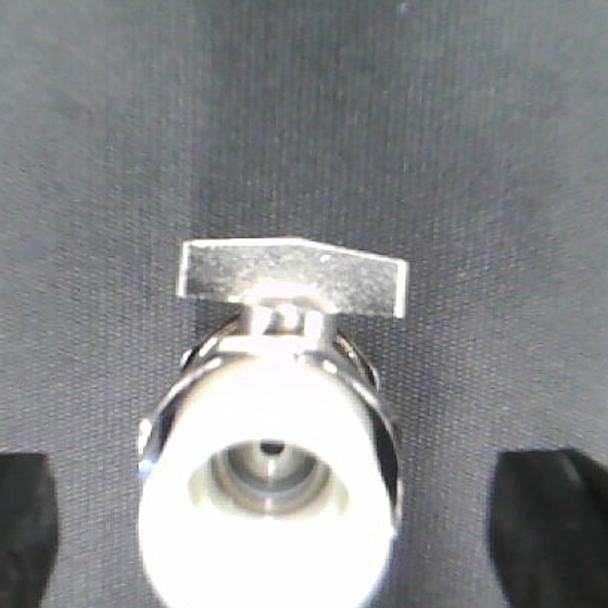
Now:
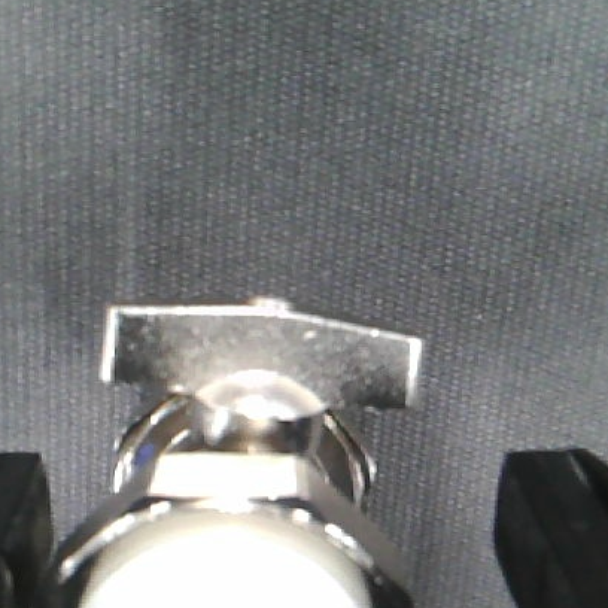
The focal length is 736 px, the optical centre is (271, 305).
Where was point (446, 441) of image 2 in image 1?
[441, 378]
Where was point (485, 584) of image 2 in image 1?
[476, 501]
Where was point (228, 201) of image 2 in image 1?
[263, 188]
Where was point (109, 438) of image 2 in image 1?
[169, 377]
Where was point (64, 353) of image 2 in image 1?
[136, 311]
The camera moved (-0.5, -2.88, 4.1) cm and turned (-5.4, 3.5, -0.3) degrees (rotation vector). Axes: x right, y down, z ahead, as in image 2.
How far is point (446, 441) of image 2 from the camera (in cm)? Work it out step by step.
In image 1: (441, 378)
Lens distortion: small
With the camera's turn undone = (441, 378) rotated by (5.4, -3.5, 0.3) degrees = (393, 309)
Parallax in y = 309 − 441 = -132 px
Pixels from centre = 309 − 305 = 4 px
Depth = (focal length × move down − pixels from centre × move ahead) / parallax = (736 × (-2.88) − 4 × 4.1) / (-132) = (-2119.68 − 16.4) / (-132) = -2136.08 / (-132) = 16.2 cm
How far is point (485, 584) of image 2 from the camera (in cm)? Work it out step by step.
In image 1: (476, 501)
Lens distortion: small
With the camera's turn undone = (476, 501) rotated by (5.4, -3.5, 0.3) degrees = (424, 427)
Parallax in y = 427 − 584 = -157 px
Pixels from centre = 427 − 305 = 122 px
Depth = (focal length × move down − pixels from centre × move ahead) / parallax = (736 × (-2.88) − 122 × 4.1) / (-157) = (-2119.68 − 500.2) / (-157) = -2619.88 / (-157) = 16.7 cm
